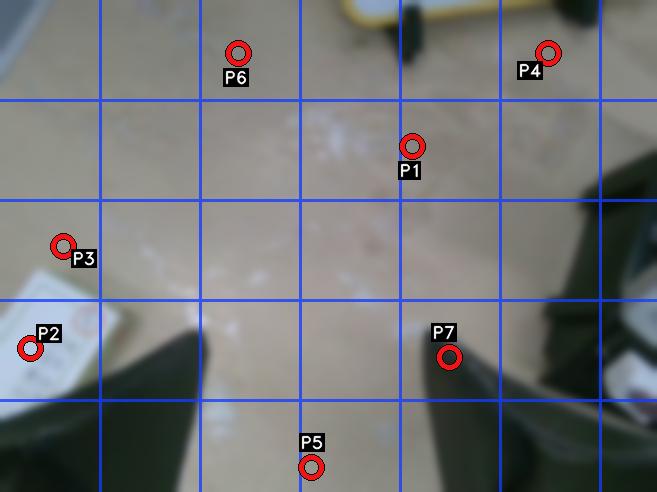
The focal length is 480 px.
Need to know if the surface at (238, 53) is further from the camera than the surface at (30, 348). Yes
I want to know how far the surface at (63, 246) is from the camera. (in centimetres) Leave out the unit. 31.8
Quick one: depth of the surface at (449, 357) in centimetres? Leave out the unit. 11.5
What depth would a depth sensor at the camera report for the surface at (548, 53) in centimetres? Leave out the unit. 38.2
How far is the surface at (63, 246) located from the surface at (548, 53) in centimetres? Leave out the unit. 38.7
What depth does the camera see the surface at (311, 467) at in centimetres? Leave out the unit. 30.9
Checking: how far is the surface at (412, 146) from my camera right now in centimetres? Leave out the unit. 35.6
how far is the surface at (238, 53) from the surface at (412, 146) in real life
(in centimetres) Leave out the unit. 14.4
